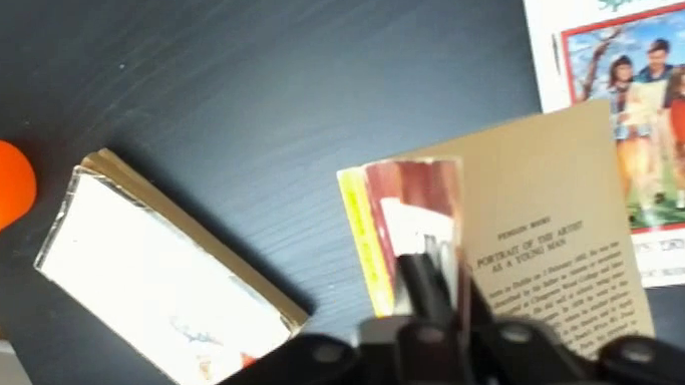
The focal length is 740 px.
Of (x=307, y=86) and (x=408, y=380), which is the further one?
(x=307, y=86)

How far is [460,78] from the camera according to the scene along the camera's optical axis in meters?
0.398

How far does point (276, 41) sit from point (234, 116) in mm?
53

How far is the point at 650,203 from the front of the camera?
37.8 cm

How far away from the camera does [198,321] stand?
1.564 feet

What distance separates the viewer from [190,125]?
0.456m

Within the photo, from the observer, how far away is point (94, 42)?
1.510ft

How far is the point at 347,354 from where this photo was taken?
120mm

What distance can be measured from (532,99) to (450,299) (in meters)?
0.265

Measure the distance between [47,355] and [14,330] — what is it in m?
0.033

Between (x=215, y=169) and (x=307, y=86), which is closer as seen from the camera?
(x=307, y=86)

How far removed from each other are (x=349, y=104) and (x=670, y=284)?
0.194 m

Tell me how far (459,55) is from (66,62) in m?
0.251

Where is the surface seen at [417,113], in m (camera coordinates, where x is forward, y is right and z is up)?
(0.410, 0.041, 0.043)

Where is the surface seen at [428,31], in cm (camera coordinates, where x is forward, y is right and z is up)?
(39.6, 4.5, 8.4)

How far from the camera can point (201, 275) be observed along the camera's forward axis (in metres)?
0.463

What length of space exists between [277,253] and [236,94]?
0.334 feet

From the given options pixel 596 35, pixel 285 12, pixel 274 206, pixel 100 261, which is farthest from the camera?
pixel 100 261

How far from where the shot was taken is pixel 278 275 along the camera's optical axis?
46.7 centimetres

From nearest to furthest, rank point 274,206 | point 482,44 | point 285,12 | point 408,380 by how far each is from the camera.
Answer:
point 408,380, point 482,44, point 285,12, point 274,206

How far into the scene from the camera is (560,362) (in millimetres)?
120

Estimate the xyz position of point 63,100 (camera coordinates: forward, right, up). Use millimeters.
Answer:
(480, -185, 61)

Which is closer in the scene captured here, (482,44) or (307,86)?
(482,44)
